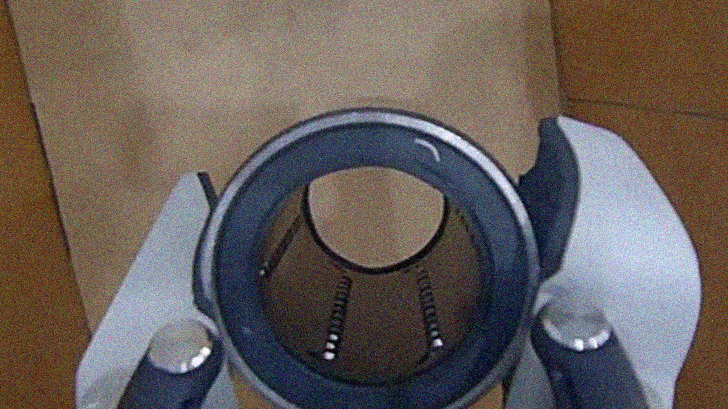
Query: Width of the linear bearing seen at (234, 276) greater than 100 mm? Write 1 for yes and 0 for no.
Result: 0
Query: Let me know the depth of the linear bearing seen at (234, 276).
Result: 97 mm
